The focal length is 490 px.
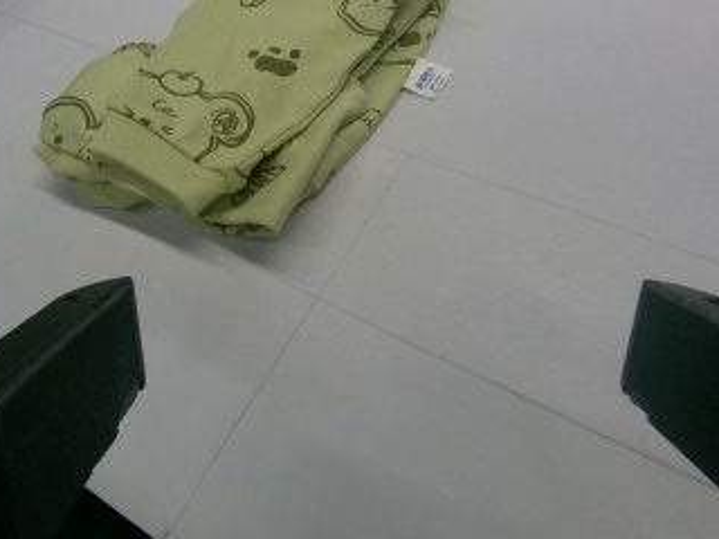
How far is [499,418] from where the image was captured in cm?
18.4

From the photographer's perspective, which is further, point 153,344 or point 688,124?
point 688,124

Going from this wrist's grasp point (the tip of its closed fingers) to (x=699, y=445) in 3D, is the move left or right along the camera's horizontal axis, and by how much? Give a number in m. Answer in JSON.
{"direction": "right", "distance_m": 0.050}

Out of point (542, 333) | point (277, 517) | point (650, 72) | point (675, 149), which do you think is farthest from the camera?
point (650, 72)

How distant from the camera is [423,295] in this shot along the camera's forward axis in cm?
21.2

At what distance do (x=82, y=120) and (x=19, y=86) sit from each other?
0.116m

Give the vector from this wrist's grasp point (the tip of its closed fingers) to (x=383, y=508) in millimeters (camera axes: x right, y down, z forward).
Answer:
(5, 77, 58)

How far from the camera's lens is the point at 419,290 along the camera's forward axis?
0.213 meters

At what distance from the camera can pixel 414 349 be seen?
0.654 feet

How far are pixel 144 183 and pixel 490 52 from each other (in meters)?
0.207

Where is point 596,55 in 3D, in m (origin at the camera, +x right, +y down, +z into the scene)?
(0.134, -0.122, 0.281)

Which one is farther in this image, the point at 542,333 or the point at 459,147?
the point at 459,147

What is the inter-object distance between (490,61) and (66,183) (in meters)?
0.246

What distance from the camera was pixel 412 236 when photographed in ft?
0.744

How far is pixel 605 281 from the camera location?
0.210 metres

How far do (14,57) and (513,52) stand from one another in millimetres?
319

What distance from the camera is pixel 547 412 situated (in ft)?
0.605

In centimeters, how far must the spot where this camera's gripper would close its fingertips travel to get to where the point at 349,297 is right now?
10.1

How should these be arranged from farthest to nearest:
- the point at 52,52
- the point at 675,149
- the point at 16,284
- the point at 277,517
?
1. the point at 52,52
2. the point at 675,149
3. the point at 16,284
4. the point at 277,517

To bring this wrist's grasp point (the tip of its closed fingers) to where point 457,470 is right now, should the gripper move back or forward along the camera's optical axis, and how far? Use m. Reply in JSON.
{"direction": "forward", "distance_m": 0.063}

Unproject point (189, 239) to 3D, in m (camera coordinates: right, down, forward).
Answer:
(-0.082, -0.015, 0.232)

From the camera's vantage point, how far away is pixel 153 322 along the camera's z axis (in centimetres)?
21.1

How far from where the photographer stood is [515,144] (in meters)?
0.251

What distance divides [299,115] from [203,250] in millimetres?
80

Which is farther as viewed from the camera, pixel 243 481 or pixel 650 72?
pixel 650 72

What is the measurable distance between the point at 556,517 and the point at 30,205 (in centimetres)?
27.9

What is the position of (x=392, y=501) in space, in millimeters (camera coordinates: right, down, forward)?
(11, 82, 171)
